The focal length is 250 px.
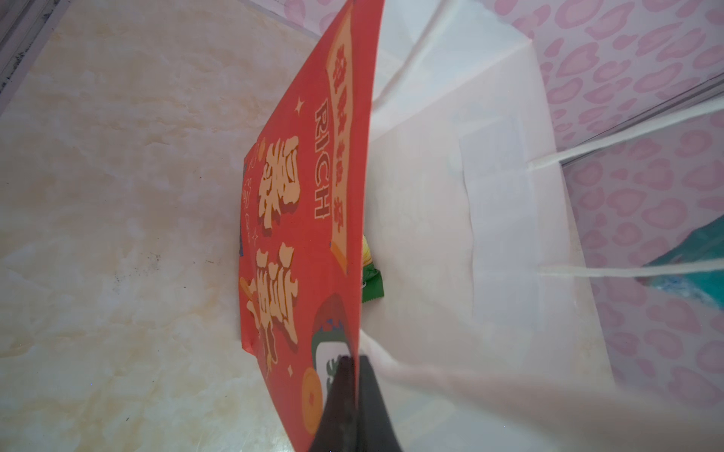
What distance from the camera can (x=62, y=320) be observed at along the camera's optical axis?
0.243m

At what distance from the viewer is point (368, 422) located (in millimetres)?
63

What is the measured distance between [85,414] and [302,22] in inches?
24.21

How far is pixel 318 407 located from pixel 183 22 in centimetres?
51.5

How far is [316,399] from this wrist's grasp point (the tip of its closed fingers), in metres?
0.024

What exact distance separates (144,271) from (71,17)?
12.74 inches

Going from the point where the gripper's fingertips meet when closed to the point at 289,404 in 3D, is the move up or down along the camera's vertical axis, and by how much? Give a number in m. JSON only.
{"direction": "down", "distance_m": 0.035}

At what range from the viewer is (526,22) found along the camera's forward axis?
47.8cm

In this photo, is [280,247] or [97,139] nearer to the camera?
[280,247]

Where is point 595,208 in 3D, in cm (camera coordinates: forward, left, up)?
(73.7, -70.5, 4.5)

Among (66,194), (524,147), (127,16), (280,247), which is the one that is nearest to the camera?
(280,247)

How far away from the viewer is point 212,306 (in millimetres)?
298

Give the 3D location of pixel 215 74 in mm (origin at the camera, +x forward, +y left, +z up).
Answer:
(381, 208, 213)

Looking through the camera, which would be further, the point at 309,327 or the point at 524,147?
the point at 524,147

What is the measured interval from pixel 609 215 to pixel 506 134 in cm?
81.9

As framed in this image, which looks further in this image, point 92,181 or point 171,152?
point 171,152

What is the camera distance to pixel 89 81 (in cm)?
30.9

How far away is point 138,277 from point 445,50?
34.6cm

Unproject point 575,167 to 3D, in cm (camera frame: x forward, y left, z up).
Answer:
(79.8, -70.1, 17.0)

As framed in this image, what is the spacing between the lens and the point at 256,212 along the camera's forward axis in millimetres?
175

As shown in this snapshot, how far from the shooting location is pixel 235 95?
385 millimetres

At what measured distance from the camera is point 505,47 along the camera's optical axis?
5.11 inches

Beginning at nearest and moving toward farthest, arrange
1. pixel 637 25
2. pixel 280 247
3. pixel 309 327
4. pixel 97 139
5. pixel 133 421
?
pixel 309 327 → pixel 280 247 → pixel 133 421 → pixel 97 139 → pixel 637 25

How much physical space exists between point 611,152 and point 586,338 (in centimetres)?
49.9

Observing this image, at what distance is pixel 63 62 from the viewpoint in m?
0.303

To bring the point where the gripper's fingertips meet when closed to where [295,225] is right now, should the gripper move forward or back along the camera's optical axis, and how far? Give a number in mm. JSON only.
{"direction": "forward", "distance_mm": 24}

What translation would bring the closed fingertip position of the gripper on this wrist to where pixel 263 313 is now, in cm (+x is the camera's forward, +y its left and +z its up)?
(6.5, 5.6, -0.1)
